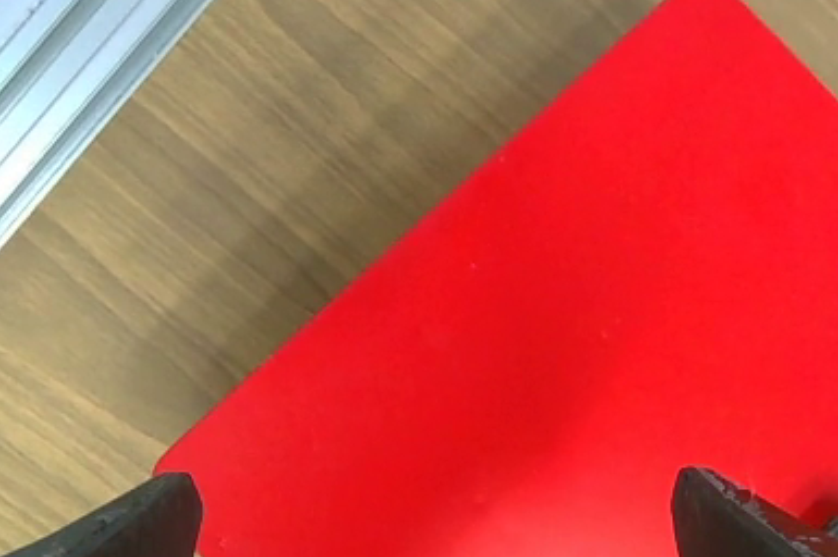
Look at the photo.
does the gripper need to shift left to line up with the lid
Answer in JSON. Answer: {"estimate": false}
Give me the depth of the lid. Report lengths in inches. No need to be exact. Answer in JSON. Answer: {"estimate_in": 11}
